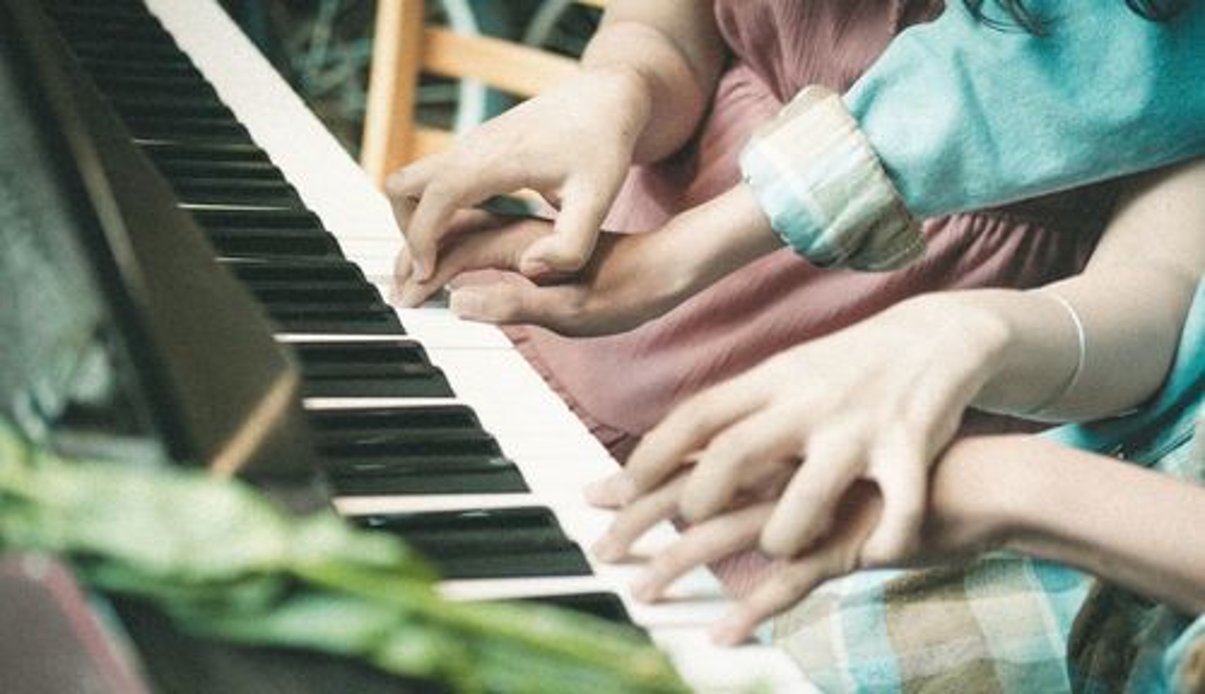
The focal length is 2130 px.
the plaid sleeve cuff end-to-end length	8 centimeters
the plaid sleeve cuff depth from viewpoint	93 centimeters
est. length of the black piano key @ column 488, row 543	9 centimeters
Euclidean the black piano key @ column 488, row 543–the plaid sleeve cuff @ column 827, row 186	24 centimeters
